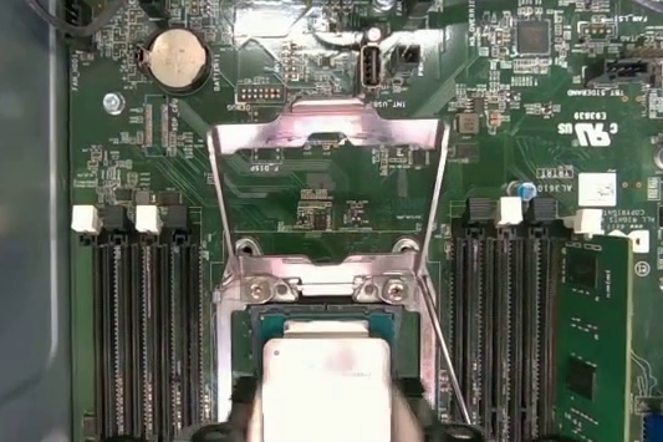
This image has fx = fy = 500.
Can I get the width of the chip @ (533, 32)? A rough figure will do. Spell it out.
eleven millimetres

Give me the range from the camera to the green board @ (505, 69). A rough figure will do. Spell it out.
one hundred seventy millimetres

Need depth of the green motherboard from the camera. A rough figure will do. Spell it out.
one hundred seventy millimetres

